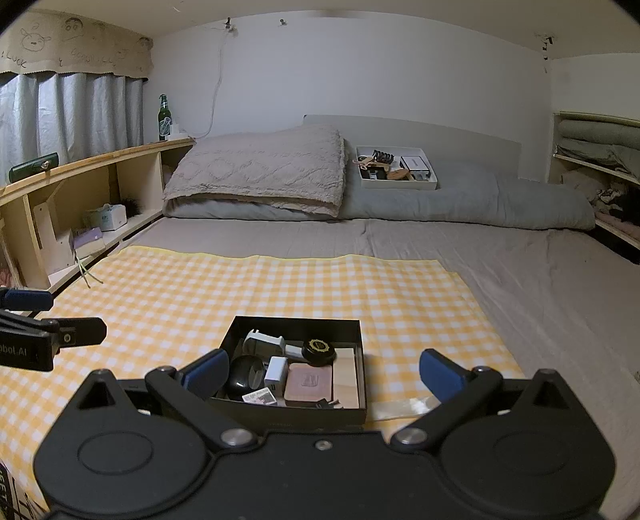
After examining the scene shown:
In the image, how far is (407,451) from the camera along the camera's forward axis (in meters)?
0.049

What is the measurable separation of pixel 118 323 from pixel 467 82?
167.4 cm

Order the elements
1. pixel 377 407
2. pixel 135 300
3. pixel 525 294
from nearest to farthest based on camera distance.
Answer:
pixel 377 407 < pixel 135 300 < pixel 525 294

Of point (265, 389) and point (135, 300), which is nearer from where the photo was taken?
point (265, 389)

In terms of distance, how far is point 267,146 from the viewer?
1.053 m

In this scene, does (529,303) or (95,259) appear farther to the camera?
(95,259)

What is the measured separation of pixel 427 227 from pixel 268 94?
0.948 metres

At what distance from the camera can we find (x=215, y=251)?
836 millimetres

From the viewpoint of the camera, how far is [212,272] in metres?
0.720

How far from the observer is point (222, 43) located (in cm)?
105.6

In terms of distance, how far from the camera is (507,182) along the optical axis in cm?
116.5

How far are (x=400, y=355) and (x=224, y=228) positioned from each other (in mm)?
789

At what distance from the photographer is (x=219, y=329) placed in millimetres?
526

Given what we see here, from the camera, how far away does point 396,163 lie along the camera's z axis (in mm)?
1187

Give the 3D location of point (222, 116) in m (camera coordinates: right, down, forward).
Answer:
(-0.510, -0.784, 1.238)

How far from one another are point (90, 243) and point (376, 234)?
3.019 feet

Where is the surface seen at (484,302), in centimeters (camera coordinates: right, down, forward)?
(35.7, 5.8, 61.0)
